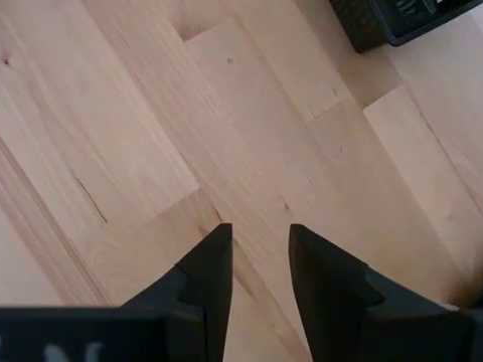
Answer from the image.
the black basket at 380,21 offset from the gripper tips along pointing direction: 139 millimetres
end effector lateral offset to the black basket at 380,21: 84 millimetres right
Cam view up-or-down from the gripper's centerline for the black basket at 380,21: up
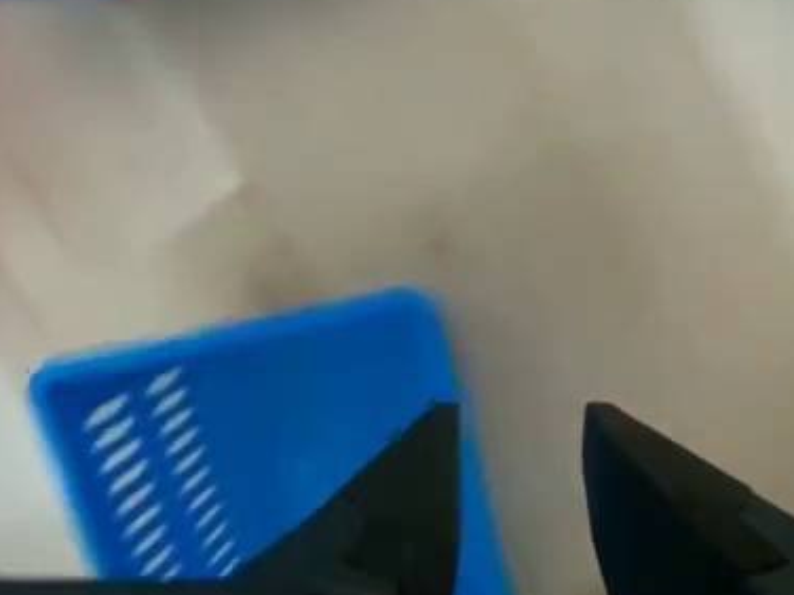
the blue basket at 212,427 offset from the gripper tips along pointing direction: 111 millimetres
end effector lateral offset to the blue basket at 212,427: 101 millimetres left
